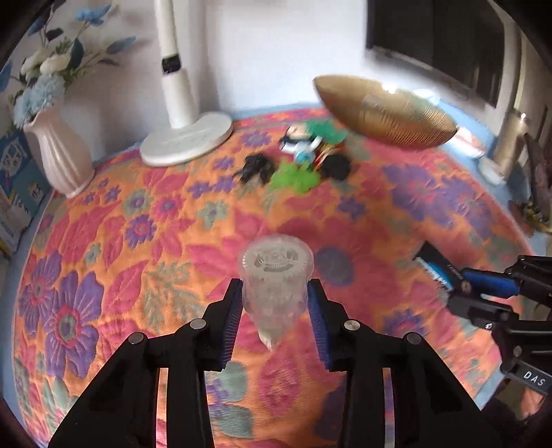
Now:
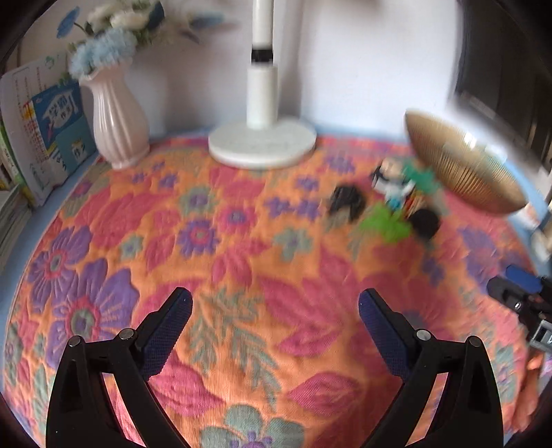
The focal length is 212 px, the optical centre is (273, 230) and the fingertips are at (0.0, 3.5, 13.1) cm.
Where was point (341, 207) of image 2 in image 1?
[252, 174]
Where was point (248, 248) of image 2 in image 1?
[177, 227]
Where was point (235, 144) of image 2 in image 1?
[162, 147]
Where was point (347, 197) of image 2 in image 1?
[253, 164]
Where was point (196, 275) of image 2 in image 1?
[141, 259]
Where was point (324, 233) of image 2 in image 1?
[239, 199]
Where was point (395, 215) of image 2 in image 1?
[302, 168]
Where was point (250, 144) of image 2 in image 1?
[175, 144]
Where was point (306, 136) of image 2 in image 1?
[222, 124]
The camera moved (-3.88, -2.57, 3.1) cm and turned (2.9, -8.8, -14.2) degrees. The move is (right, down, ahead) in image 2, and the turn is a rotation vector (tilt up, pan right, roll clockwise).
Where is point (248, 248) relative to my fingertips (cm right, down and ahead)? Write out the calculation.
Same point in image 1: (177, 227)
Lens distortion: too large to triangulate
Estimated depth ≈ 16.5 cm
Right of the camera = (x − centre x) × depth / focal length = (248 − 273) × 16.5 / 212 = -1.9 cm
Down from the camera = (y − centre y) × depth / focal length = (248 − 230) × 16.5 / 212 = 1.4 cm
Offset = (right, down, depth) − fingertips = (-1.9, 1.4, 16.5) − (0.0, 3.5, 13.1) = (-1.9, -2.1, 3.4) cm
If I closed now, would that point be between the fingertips? no
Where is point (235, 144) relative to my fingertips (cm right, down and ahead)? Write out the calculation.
Same point in image 1: (162, 147)
Lens distortion: too large to triangulate
Estimated depth ≈ 26.1 cm
Right of the camera ≈ -5.0 cm
Down from the camera ≈ -11.3 cm
Offset = (right, down, depth) − fingertips = (-5.0, -11.3, 26.1) − (0.0, 3.5, 13.1) = (-5.0, -14.8, 13.0) cm
If I closed now, would that point be between the fingertips? no
